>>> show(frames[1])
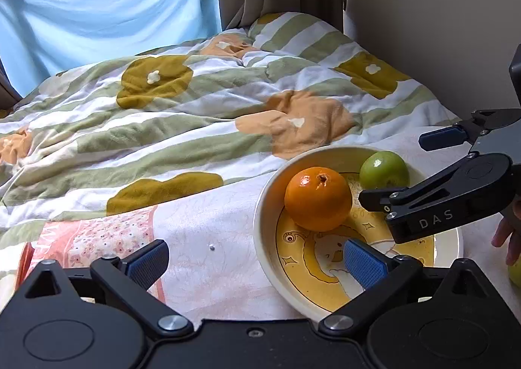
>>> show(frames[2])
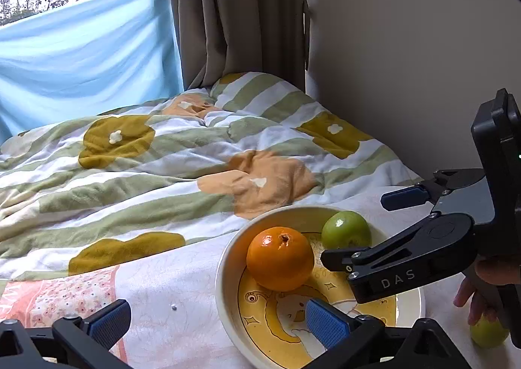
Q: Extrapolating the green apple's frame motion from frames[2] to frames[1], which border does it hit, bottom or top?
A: top
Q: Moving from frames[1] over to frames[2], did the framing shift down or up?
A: up
